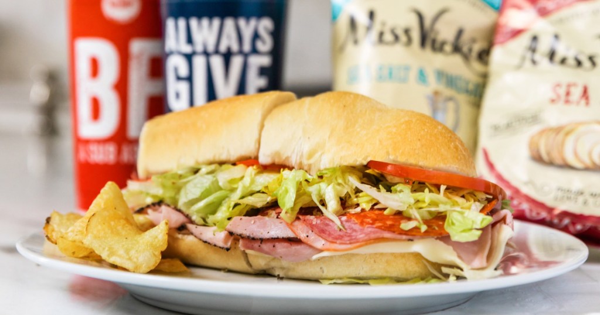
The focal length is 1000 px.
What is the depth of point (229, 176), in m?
0.509
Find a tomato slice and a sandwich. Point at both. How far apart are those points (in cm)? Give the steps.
Tomato slice: pixel (439, 177), depth ~ 45.4 cm
Sandwich: pixel (318, 190), depth ~ 46.9 cm
Difference in the image plane ~ 5.5 cm
Depth difference = 46.9 - 45.4 = 1.5 cm
Total distance = sqrt(difference in the image plane**2 + depth difference**2) = sqrt(5.5**2 + 1.5**2) = 5.7 cm
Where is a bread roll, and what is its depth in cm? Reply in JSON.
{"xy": [299, 149], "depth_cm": 49.5}
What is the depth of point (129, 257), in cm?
44.4
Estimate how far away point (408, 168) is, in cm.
45.5
